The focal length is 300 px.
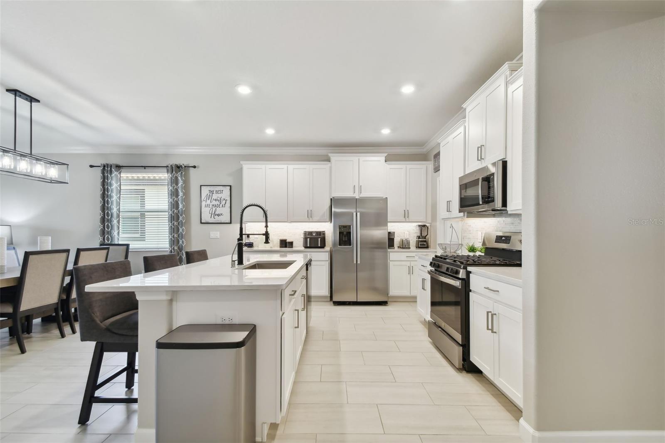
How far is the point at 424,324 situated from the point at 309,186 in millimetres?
2905

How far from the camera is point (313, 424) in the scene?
1798 mm

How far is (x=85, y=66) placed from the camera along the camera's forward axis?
2.70 m

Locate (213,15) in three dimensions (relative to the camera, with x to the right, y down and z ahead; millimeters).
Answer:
(-831, -1429, 2059)

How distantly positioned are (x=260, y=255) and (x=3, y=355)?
2.53m

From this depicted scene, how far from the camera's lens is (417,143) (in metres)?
5.29

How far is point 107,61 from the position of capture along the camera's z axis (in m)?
2.62

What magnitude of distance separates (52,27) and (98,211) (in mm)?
4088

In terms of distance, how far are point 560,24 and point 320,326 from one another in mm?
3447

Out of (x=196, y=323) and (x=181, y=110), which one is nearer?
(x=196, y=323)

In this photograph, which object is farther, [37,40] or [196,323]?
[37,40]

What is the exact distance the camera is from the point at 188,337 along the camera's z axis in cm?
144

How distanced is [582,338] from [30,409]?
133 inches

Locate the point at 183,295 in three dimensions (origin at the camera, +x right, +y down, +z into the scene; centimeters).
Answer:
(-83, 41, 164)

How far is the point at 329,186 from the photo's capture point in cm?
525

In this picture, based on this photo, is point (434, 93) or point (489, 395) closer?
point (489, 395)

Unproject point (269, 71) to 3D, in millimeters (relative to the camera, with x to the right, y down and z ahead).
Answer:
(-589, -1414, 2787)

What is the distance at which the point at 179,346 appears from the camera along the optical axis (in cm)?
137

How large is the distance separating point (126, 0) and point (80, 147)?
4.76 meters

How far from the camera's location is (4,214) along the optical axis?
5309mm

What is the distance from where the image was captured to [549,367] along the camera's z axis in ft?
5.08

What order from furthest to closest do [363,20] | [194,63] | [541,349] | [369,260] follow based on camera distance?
[369,260] → [194,63] → [363,20] → [541,349]

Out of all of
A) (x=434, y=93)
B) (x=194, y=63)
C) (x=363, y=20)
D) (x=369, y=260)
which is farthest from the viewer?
(x=369, y=260)
